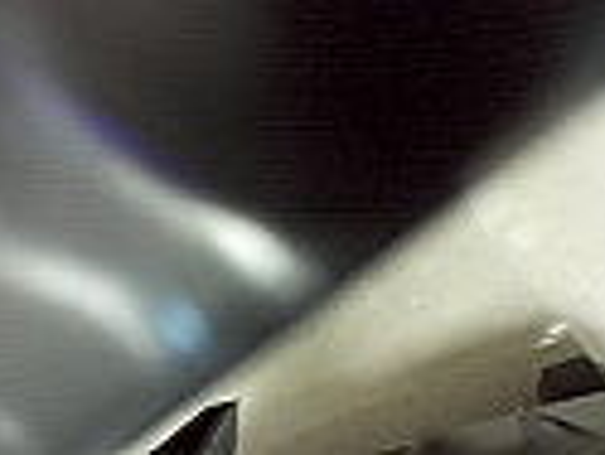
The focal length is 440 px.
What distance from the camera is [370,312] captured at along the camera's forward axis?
0.653 meters

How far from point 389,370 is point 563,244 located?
11.47 inches

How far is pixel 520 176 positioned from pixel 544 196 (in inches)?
1.58

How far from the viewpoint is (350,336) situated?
0.665 m

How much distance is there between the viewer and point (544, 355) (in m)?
0.538

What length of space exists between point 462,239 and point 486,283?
0.066m

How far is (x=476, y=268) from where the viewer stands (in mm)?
584

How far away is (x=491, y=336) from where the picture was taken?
1.867 feet

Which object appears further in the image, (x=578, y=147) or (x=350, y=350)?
(x=350, y=350)

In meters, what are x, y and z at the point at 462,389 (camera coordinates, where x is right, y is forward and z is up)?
(0.215, 0.584, -0.219)

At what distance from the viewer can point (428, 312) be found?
0.610 metres

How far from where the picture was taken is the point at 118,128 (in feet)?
0.805

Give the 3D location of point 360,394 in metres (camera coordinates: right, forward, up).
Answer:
(0.088, 0.657, -0.252)

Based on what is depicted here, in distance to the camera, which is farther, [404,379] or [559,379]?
[404,379]

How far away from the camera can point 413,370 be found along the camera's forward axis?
619 mm

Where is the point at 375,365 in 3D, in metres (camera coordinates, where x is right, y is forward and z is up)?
(0.108, 0.649, -0.206)

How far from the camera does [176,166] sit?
0.253 m

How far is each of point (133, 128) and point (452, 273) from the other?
47.7 cm

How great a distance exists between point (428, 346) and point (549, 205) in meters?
0.245

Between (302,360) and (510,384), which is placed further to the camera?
(302,360)

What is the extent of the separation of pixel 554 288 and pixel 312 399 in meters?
0.391
